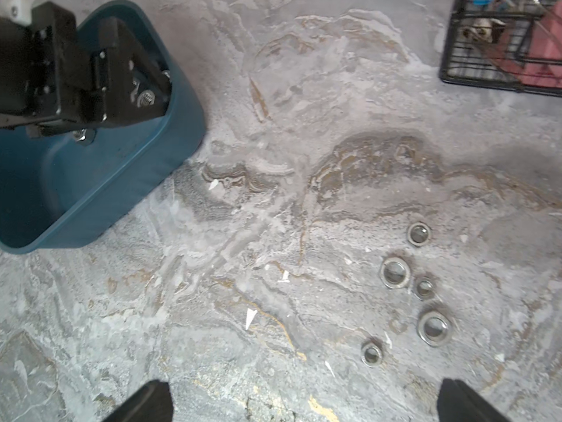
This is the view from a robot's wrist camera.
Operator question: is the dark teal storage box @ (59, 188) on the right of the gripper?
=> No
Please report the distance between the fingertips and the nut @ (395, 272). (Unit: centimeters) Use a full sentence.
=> From the end effector fingertips to the nut @ (395, 272) it is 17.2 cm.
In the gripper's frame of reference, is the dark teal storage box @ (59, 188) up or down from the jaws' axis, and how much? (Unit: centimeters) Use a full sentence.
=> The up/down offset of the dark teal storage box @ (59, 188) from the tool axis, in the gripper's frame, is 3.4 cm down.
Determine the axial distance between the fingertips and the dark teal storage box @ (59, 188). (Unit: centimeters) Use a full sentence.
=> Measured along the approach axis, the fingertips are short of the dark teal storage box @ (59, 188) by 28.1 cm.
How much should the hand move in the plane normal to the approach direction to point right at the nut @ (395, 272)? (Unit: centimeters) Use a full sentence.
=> The sideways and vertical offset from the gripper's axis to the nut @ (395, 272) is 7.3 cm right and 5.5 cm down.
